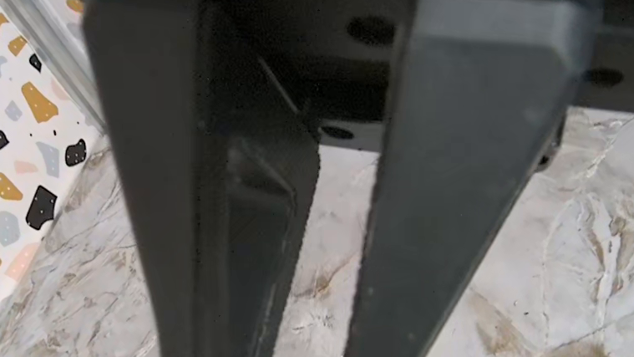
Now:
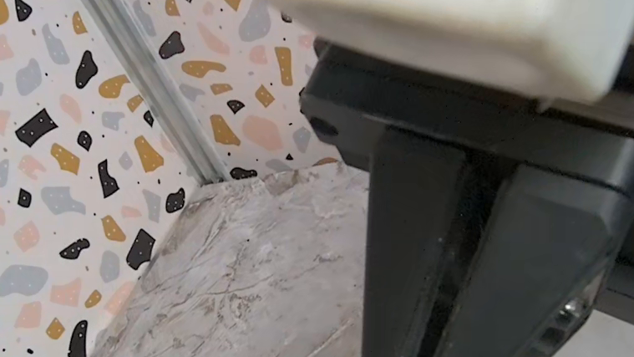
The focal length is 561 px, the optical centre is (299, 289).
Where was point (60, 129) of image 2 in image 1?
out of view
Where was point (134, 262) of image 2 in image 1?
[34, 221]
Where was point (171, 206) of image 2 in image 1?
[71, 159]
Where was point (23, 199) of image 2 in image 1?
out of view
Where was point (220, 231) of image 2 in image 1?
hidden
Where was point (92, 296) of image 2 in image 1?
out of view
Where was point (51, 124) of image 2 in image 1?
out of view
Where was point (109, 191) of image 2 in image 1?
out of view
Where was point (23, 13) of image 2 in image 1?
out of view
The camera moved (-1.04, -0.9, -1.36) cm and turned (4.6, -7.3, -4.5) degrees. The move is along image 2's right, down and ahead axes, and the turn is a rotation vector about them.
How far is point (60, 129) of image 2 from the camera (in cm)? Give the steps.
In image 1: out of view, so can't triangulate
Depth by eye ≈ 67.4 cm
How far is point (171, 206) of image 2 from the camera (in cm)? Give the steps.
In image 1: (71, 159)
Lens distortion: small, but non-square pixels can throw off triangulation
Depth by eye ≈ 82.2 cm
